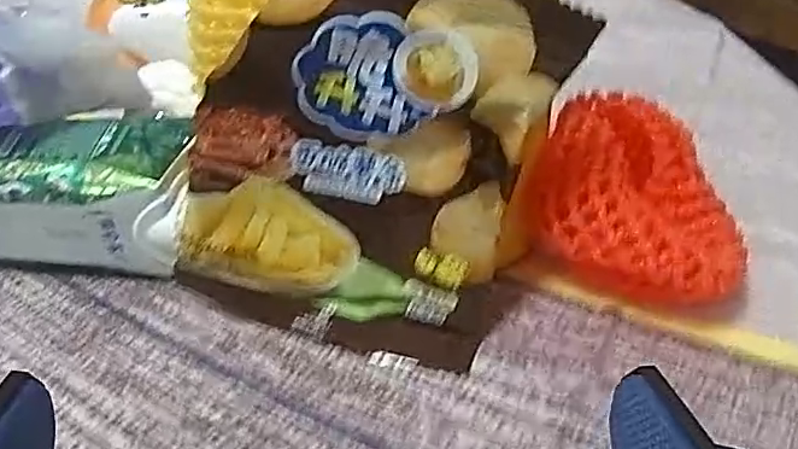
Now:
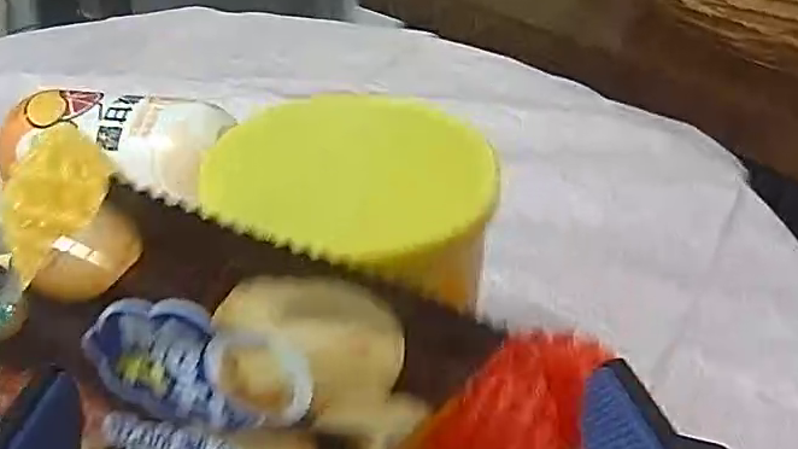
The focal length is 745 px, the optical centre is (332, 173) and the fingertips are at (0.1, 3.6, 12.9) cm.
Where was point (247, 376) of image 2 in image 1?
[427, 70]
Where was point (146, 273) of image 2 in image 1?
out of view
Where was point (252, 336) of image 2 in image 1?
[432, 35]
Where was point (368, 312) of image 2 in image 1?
[511, 12]
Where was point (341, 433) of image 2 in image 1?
[495, 113]
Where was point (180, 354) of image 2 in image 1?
[371, 65]
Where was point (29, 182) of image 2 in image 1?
out of view
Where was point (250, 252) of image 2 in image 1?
out of view
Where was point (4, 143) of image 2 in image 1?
[95, 20]
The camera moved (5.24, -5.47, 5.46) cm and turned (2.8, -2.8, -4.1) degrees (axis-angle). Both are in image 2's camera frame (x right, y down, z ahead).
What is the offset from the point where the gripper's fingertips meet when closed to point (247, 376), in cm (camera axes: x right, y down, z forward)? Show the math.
Same point in image 1: (427, 70)
Lens distortion: small
With the camera's turn undone = (427, 70) rotated by (-2.8, 2.8, 4.1) degrees = (469, 115)
Shift in y = 115 - 376 = -261 px
Pixels from centre = 115 - 173 = -58 px
Depth = (focal length * move down - pixels from centre * move ahead) / shift = (745 * (-5.47) - (-58) * 5.46) / (-261) = (-4075.15 - (-316.68)) / (-261) = -3758.47 / (-261) = 14.4 cm
Right of the camera = (x - centre x) * depth / focal length = (247 - 332) * 14.4 / 745 = -1.6 cm
Down from the camera = (y - centre y) * depth / focal length = (376 - 173) * 14.4 / 745 = 3.9 cm
Offset = (right, down, depth) - fingertips = (-1.6, 3.9, 14.4) - (0.1, 3.6, 12.9) = (-1.7, 0.3, 1.5) cm
Between the fingers? maybe
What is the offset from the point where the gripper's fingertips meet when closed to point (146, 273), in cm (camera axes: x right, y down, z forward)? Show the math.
Same point in image 1: out of view, so can't triangulate
Depth ~ 13.8 cm
Right of the camera ~ -3.6 cm
Down from the camera ~ 1.9 cm
Offset = (right, down, depth) - fingertips = (-3.6, 1.9, 13.8) - (0.1, 3.6, 12.9) = (-3.7, -1.7, 0.9) cm
Between the fingers? maybe
